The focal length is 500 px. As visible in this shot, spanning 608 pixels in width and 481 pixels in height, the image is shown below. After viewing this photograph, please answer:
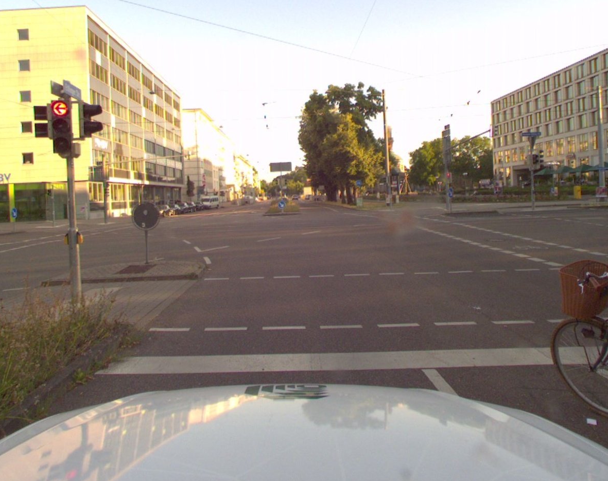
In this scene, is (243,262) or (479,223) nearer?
(243,262)

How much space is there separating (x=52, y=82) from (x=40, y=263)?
8104mm

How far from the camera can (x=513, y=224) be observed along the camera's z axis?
2031cm

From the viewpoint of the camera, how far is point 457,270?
10407mm

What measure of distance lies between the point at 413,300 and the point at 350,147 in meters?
51.3

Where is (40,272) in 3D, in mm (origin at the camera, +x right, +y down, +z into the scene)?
(-6551, 771, 12244)

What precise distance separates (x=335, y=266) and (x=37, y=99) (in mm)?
51436

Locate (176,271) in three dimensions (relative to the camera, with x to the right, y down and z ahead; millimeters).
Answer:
(-2611, 616, 10229)

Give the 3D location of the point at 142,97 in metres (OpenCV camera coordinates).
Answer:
(-23.98, -20.92, 71.57)

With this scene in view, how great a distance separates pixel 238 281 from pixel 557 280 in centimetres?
671

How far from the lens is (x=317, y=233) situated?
19.9m

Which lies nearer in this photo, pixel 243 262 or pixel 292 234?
pixel 243 262

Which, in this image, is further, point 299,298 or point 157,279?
point 157,279

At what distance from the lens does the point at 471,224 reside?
68.6 ft

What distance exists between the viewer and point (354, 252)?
45.3 ft

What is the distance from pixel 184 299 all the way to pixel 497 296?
188 inches

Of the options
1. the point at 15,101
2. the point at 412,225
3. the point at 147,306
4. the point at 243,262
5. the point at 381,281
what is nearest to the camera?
the point at 147,306

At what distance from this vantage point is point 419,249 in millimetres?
14174

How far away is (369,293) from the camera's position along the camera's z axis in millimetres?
8120

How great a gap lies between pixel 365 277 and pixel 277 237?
9051 millimetres

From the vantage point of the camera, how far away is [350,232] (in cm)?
2000

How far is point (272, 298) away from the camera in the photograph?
26.3 feet

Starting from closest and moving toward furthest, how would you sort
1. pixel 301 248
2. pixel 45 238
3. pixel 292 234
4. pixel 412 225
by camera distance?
pixel 301 248 < pixel 292 234 < pixel 412 225 < pixel 45 238
